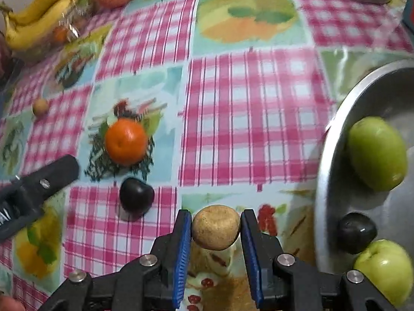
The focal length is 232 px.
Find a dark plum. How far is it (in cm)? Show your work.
Position in the image: (136, 194)
Opposite edges: (119, 188), (150, 206)
Span in the image = sqrt((150 - 119)^2 + (206 - 188)^2) = 36 px
Actual span ≈ 2.7 cm
Depth = focal length * actual span / span in the image = 232 * 2.7 / 36 = 17.4 cm
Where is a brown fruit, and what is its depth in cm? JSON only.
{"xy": [215, 226], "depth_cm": 11.1}
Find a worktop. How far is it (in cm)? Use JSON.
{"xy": [252, 109], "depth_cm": 18.1}
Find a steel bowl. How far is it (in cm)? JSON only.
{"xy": [336, 139], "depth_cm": 12.5}
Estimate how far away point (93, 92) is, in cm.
24.0
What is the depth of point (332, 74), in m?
0.173
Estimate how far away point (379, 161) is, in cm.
11.2
